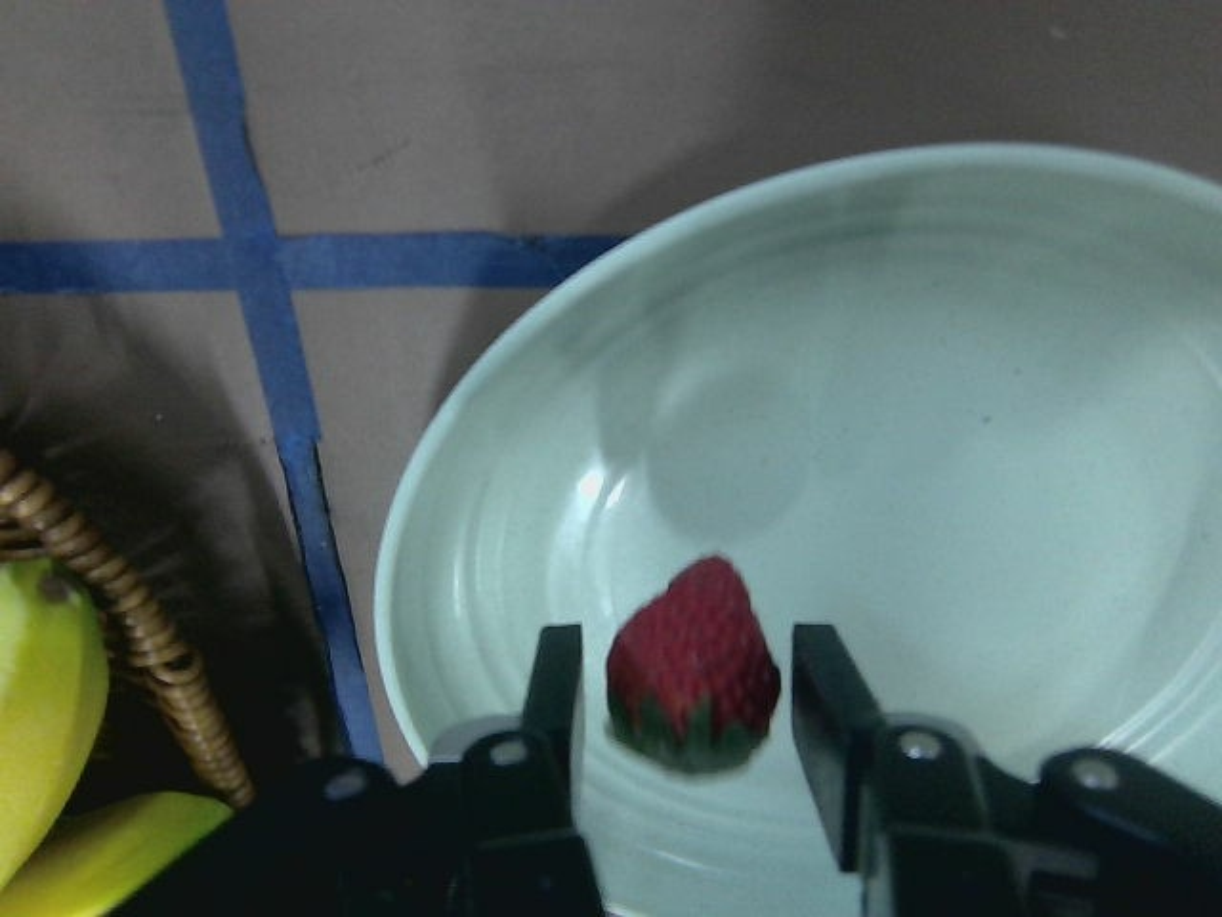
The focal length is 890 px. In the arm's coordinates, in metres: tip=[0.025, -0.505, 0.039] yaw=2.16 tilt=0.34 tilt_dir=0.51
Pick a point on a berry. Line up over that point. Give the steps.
Berry: at (695, 663)
Where the gripper would land: (690, 672)
Offset right in the image ≈ 0.000 m
Offset up in the image ≈ 0.014 m
Image right, in the arm's axes = (cos(yaw), sin(yaw)) = (cos(2.16), sin(2.16)) = (-0.556, 0.831)
Image up, in the arm's axes = (-sin(yaw), cos(yaw)) = (-0.831, -0.556)
Move = offset right × image right + offset up × image up = 0.000 × (-0.556, 0.831) + 0.014 × (-0.831, -0.556) = (-0.012, -0.008) m
Target = tip + move = (0.025, -0.505) + (-0.012, -0.008) = (0.013, -0.513) m
Length of the move = √((-0.012)² + (-0.008)²) = 0.014 m
Lined up before moving (within 0.02 m)? 0.014 < 0.02, so yes
